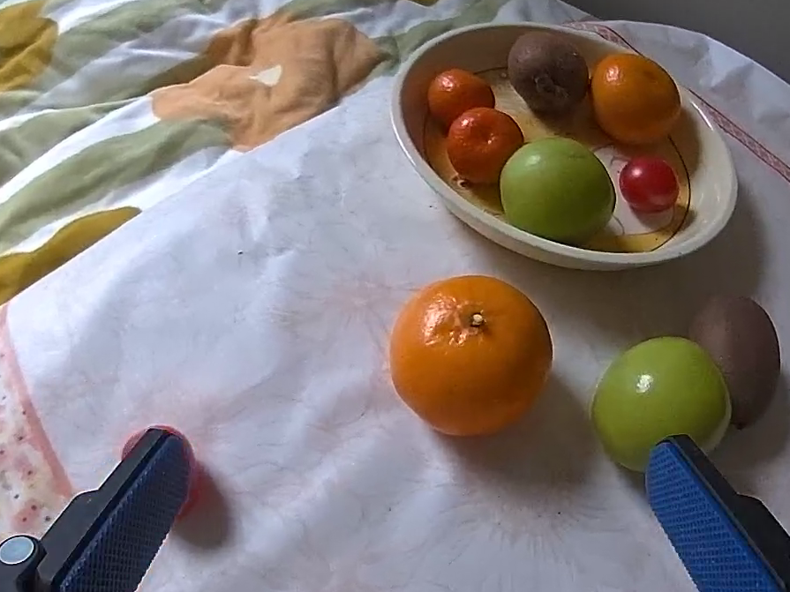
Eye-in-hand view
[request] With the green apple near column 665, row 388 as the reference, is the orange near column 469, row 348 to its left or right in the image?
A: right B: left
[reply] B
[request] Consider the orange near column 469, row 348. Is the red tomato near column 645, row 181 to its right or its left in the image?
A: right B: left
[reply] A
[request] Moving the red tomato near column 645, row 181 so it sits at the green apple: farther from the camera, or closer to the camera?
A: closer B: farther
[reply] A
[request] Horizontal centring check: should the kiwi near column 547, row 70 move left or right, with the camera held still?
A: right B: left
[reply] B
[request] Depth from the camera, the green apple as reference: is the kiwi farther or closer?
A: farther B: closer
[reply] A
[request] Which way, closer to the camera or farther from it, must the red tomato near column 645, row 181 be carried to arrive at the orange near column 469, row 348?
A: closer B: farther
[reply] A
